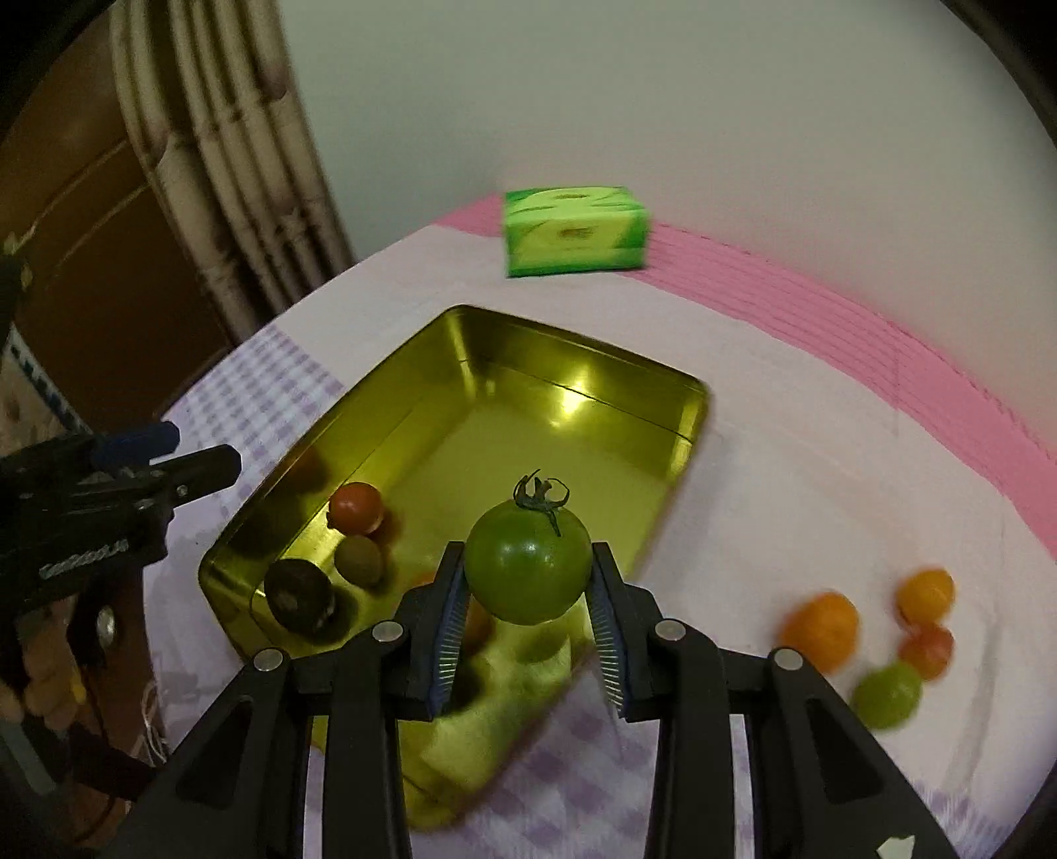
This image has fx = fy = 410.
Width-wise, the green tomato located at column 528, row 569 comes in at 0.036m.
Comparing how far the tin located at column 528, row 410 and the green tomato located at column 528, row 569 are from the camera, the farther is the tin.
